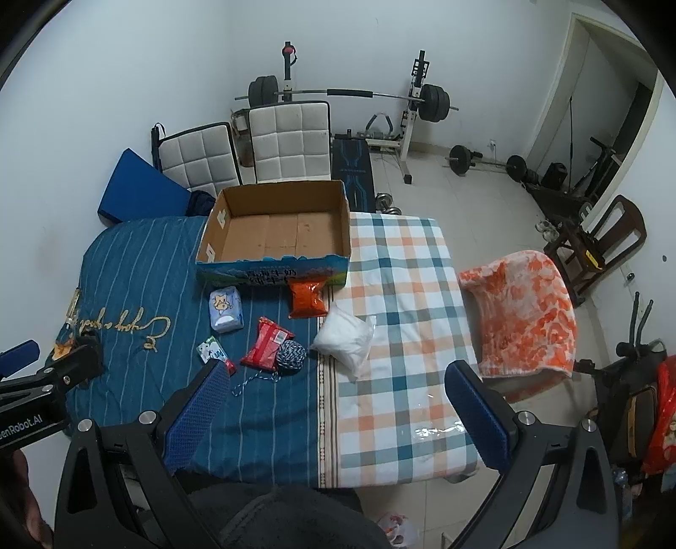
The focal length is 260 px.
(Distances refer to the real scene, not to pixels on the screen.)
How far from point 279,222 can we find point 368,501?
1.145 metres

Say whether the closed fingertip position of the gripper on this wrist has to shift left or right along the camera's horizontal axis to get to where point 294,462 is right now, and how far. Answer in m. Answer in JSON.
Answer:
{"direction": "left", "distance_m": 0.076}

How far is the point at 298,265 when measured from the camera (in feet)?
1.657

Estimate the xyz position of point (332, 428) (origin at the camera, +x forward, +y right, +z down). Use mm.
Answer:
(426, -6, 257)

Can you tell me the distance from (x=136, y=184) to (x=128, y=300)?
1.696 feet

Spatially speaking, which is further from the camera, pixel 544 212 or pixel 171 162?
pixel 544 212

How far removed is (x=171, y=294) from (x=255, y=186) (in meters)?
0.345

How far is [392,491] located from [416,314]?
35.17 inches

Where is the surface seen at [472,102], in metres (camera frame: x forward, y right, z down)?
(1.661, 1.221, -1.655)

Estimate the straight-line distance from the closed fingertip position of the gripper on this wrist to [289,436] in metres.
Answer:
0.380

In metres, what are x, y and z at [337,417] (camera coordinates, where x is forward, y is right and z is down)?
(0.438, 0.003, 0.240)

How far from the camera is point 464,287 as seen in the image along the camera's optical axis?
76.0cm

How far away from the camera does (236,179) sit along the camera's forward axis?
3.497 feet

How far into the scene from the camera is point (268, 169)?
1185mm

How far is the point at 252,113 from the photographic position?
0.939 metres

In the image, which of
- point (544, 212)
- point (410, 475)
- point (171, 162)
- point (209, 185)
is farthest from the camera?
point (544, 212)

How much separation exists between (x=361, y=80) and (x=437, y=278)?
1.900 meters

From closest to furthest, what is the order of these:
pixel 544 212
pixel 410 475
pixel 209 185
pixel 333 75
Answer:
pixel 410 475
pixel 209 185
pixel 333 75
pixel 544 212

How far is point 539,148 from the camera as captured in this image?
6.065ft

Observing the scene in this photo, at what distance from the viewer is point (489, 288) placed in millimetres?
691

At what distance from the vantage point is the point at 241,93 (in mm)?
1594

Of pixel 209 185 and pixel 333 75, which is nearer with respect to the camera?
pixel 209 185

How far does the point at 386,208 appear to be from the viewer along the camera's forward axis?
1649mm

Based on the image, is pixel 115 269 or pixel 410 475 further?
pixel 115 269

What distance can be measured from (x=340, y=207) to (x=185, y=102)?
118.8 cm

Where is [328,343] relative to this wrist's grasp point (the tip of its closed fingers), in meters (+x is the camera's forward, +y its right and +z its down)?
(0.339, -0.015, 0.065)

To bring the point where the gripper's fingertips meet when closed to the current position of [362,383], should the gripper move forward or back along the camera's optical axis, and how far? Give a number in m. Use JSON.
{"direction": "forward", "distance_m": 0.344}
